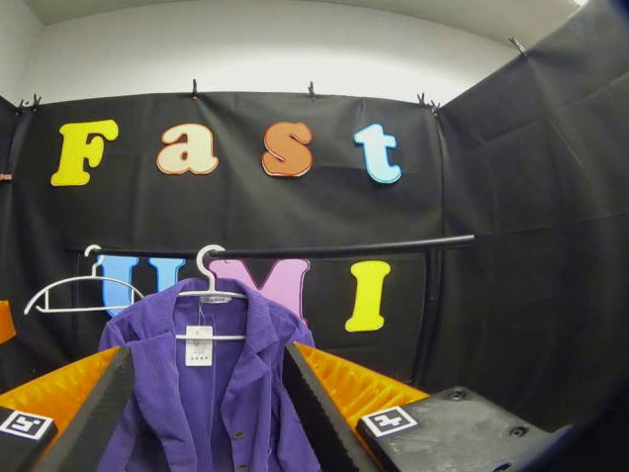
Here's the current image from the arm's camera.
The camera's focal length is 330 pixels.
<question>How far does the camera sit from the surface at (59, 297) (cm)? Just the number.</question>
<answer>82.5</answer>
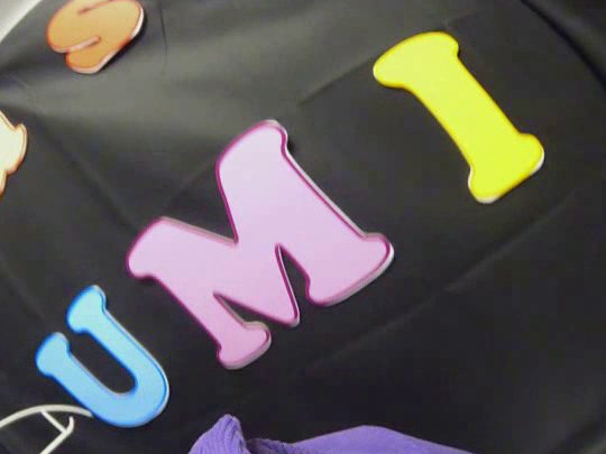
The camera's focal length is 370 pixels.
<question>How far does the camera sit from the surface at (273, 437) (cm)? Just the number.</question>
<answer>53.3</answer>
